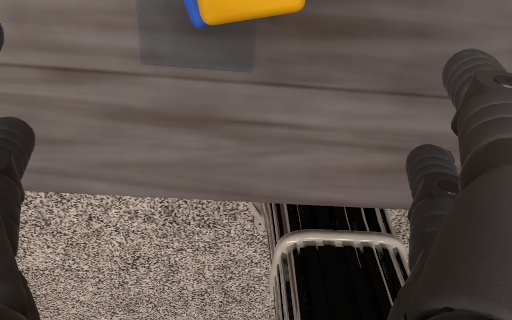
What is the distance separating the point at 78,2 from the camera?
0.297 metres

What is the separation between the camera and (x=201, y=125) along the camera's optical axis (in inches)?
14.43

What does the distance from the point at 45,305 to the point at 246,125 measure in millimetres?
1962

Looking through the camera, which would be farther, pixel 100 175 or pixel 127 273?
pixel 127 273

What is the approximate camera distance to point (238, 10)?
0.204 metres

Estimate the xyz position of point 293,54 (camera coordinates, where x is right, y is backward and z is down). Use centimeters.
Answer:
(3.0, -32.7, -8.5)

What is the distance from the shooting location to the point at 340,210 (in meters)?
0.825

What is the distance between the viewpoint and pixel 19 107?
349mm

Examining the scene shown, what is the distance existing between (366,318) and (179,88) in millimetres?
492

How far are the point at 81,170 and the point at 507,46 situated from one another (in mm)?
393

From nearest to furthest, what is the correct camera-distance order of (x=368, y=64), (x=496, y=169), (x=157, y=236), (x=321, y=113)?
(x=496, y=169) → (x=368, y=64) → (x=321, y=113) → (x=157, y=236)

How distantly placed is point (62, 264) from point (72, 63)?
1641mm

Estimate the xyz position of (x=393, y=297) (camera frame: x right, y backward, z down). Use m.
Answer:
(0.233, -0.688, 0.233)

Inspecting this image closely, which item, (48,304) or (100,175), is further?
(48,304)

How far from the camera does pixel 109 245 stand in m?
1.661

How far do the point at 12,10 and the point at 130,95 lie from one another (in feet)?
0.336

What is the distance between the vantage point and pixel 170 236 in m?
1.639

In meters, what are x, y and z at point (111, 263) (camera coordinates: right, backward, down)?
(-0.618, -1.733, 0.442)

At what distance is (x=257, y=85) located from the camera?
1.127 feet

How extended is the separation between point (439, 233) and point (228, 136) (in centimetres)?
31.4

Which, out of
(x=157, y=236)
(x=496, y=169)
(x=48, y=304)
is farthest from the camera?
(x=48, y=304)

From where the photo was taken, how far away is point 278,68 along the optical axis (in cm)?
33.5

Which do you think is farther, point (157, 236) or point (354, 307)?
point (157, 236)
